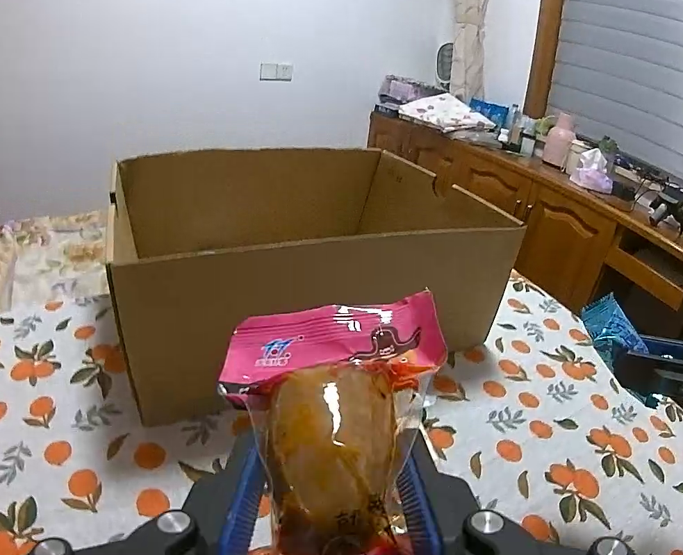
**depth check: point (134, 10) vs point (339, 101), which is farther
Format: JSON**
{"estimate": "point (339, 101)"}

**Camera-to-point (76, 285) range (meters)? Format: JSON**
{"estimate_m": 0.88}

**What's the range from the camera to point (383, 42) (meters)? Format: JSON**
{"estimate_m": 2.15}

